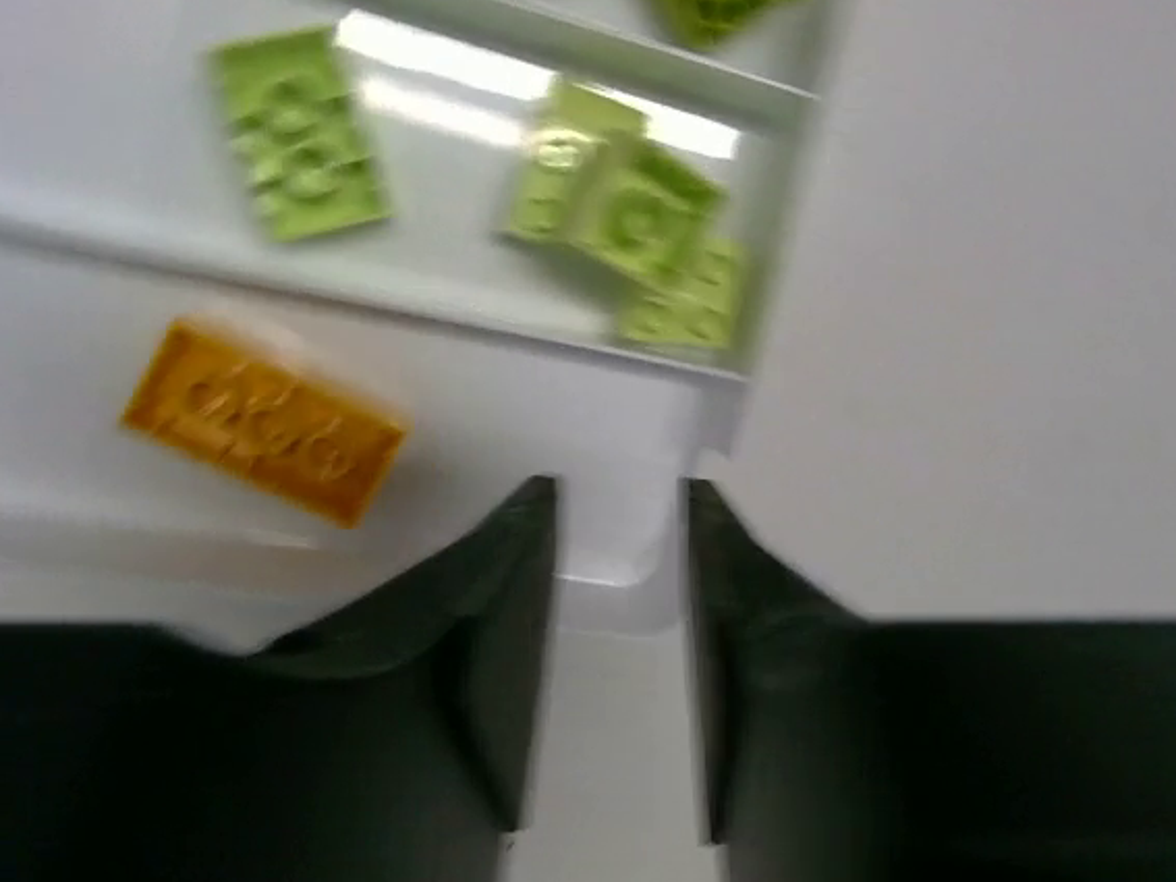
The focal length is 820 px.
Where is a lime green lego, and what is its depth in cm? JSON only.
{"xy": [297, 138], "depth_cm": 20.4}
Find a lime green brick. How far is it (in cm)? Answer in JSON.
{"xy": [577, 117], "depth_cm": 22.3}
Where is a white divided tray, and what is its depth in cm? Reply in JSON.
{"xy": [131, 231], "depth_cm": 21.4}
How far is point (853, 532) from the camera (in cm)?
29.2
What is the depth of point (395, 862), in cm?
6.4
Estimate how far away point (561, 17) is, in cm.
22.1
